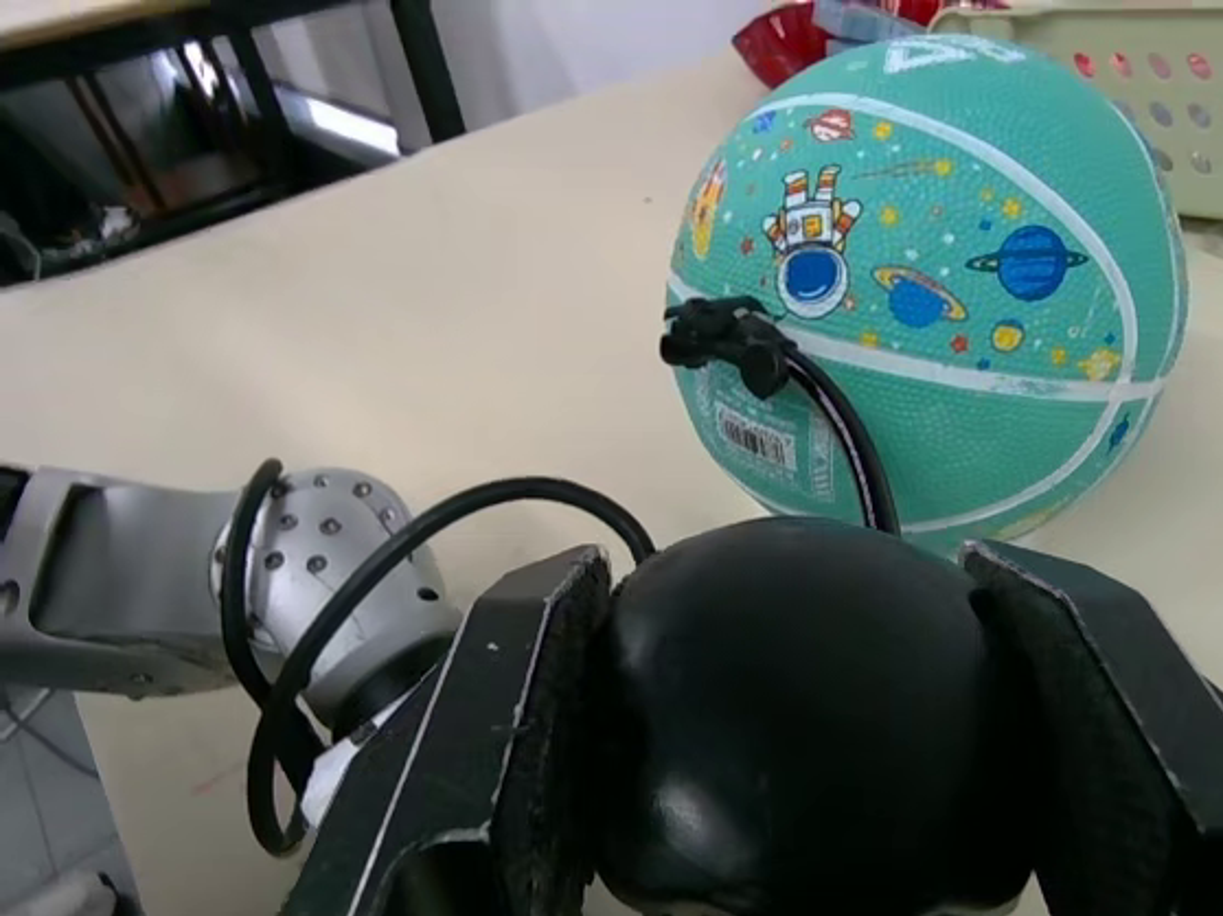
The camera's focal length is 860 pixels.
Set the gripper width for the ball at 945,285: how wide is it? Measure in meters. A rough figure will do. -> 0.13 m, roughly.
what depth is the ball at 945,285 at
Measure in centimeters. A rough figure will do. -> Around 20 cm.
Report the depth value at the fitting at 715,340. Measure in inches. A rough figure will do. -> Estimated at 8 in.
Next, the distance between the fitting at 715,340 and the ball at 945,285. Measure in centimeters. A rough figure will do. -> Close to 6 cm.
